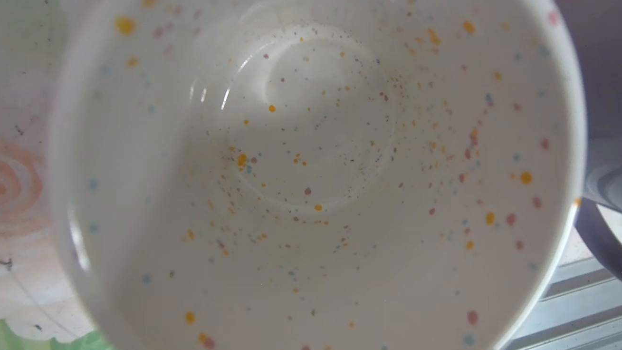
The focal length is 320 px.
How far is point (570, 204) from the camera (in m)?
0.062
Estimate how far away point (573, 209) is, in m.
0.062
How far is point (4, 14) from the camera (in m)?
0.119
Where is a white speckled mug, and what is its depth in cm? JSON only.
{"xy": [317, 138], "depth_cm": 13.3}
